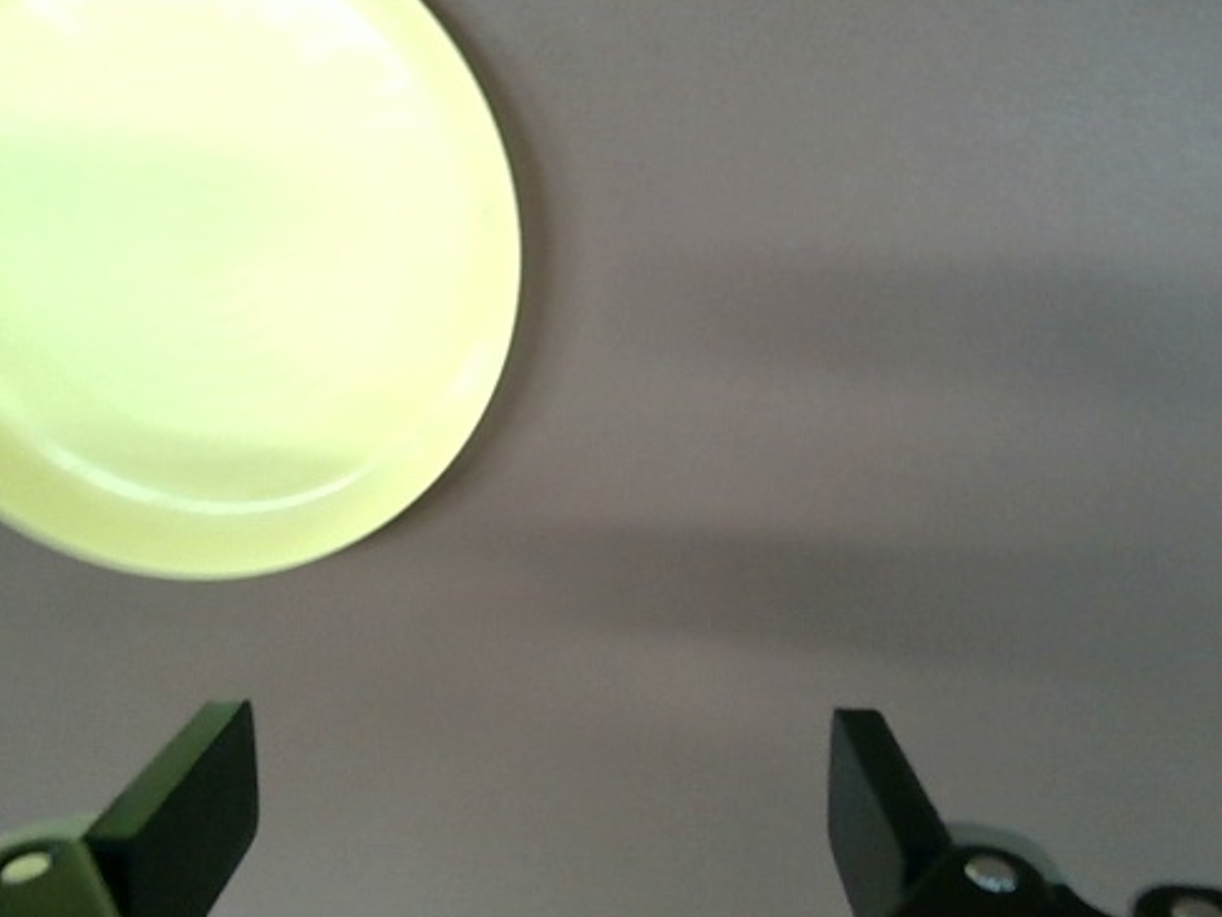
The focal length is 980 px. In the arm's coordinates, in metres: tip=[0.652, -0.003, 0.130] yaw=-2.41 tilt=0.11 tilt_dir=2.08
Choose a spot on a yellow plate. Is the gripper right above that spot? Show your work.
Yellow plate: at (167, 205)
Spot straight below the gripper: (587, 484)
Error right in the image ≈ -0.111 m
Error up in the image ≈ 0.083 m
Image right, in the arm's axes = (cos(yaw), sin(yaw)) = (cos(-2.41), sin(-2.41)) = (-0.744, -0.668)
Image up, in the arm's axes = (-sin(yaw), cos(yaw)) = (0.668, -0.744)
Move = error right · image right + error up · image up = -0.111 · (-0.744, -0.668) + 0.083 · (0.668, -0.744) = (0.138, 0.012) m
New position = tip + move = (0.652, -0.003) + (0.138, 0.012) = (0.790, 0.009) m
Distance to move = √(0.138² + 0.012²) = 0.139 m
Lined up (within 0.02 m)? 0.139 ≥ 0.02, so no
